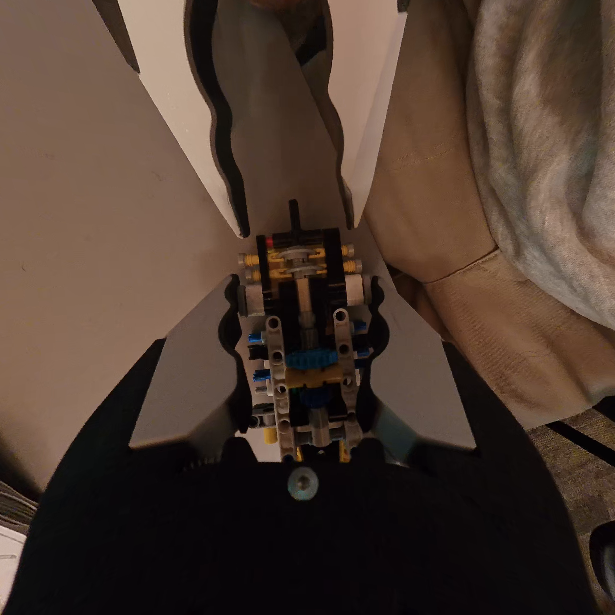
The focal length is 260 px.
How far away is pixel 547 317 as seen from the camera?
189 millimetres

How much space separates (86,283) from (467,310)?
0.849ft

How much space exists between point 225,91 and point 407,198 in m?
0.131

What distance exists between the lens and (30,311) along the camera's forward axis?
0.509 ft

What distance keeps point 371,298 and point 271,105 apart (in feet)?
0.404

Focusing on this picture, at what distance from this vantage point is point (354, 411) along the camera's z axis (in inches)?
4.76

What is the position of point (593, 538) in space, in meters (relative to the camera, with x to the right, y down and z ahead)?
(0.217, 0.176, 0.196)

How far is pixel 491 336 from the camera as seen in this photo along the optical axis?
20.0cm

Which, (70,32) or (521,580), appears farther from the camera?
(70,32)

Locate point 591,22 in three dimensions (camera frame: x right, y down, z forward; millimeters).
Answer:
(111, -112, 101)

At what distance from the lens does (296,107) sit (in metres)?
0.147

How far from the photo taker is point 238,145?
0.149 m

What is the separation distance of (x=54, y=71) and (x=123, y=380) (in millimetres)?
182

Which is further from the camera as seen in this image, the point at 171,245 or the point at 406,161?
the point at 406,161

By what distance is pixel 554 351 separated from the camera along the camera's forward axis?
0.653 ft

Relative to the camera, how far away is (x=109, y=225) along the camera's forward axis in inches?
5.94

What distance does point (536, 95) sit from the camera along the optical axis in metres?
0.112

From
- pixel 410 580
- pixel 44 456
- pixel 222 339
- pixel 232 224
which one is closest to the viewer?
pixel 410 580

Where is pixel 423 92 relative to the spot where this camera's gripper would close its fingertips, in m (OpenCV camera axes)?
(0.077, -0.128, 0.018)

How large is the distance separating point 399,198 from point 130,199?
0.173 metres

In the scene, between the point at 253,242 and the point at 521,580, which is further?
the point at 253,242

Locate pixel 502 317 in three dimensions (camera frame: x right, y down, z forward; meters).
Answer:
(0.146, 0.008, 0.193)

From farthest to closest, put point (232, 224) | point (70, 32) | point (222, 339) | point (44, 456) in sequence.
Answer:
point (44, 456)
point (70, 32)
point (232, 224)
point (222, 339)

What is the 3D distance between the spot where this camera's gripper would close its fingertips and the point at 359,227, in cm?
4.7

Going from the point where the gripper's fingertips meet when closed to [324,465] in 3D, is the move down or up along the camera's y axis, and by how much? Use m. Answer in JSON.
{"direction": "down", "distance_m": 0.047}

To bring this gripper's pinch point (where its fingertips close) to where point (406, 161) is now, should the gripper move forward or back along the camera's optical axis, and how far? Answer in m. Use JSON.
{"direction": "forward", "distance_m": 0.025}

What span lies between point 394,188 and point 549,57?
0.285ft
